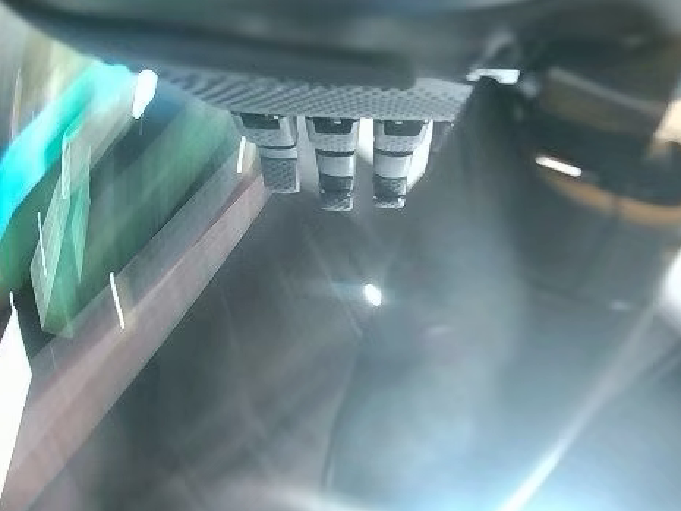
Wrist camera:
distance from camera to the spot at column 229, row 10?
63 mm.
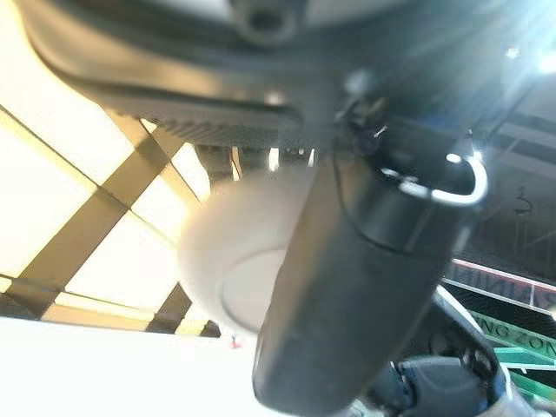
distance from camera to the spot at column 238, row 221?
83 mm.
